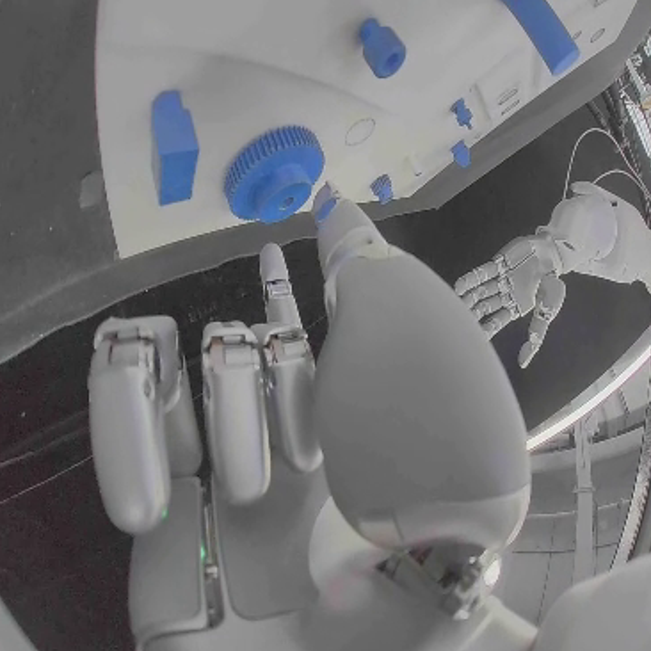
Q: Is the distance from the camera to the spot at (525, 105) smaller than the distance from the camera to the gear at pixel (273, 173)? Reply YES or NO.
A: NO
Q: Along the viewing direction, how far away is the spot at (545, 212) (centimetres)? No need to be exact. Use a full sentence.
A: The distance from the camera to the spot at (545, 212) is 67 centimetres.
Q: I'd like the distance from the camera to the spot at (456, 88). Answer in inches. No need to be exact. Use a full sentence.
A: The spot at (456, 88) is at a depth of 5 inches.
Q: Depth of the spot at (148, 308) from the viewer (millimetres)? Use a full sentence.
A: The depth of the spot at (148, 308) is 535 millimetres.
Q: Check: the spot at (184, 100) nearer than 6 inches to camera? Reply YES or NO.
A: YES
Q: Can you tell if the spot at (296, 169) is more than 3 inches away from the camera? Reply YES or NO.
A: YES
